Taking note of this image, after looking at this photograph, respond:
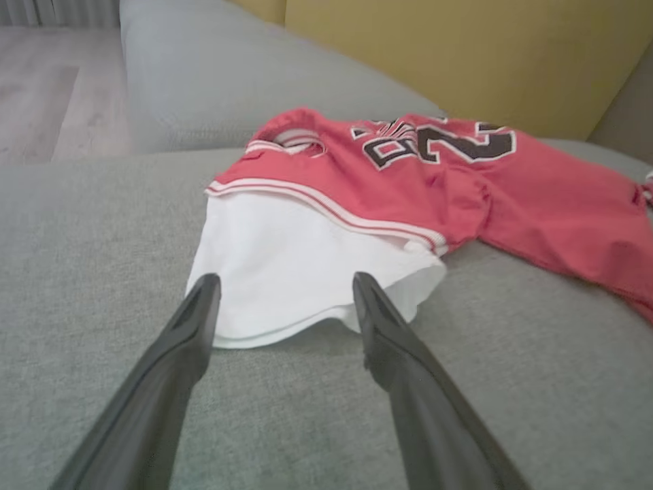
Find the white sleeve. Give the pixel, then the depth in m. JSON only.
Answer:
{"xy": [292, 272], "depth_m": 0.172}

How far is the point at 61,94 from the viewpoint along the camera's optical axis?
1.31 meters

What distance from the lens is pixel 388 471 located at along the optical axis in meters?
0.12

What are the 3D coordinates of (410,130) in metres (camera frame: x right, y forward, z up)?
(0.065, 0.275, 0.091)

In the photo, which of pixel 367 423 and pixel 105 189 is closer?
pixel 367 423

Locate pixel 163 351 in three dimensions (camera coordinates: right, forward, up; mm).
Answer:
(-36, 68, -23)

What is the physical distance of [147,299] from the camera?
147 mm

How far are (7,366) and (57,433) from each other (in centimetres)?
3.8

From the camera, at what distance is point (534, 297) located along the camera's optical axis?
0.20 m

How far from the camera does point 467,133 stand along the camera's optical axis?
0.30 m

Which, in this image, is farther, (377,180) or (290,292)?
(377,180)

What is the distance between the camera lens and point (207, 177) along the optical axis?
25.0 centimetres

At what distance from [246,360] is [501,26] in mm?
720

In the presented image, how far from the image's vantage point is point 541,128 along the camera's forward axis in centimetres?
66.3

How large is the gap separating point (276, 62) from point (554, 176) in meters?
0.55

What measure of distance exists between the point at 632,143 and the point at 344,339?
0.87 meters

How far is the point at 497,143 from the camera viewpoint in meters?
0.28

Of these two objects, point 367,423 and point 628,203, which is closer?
point 367,423
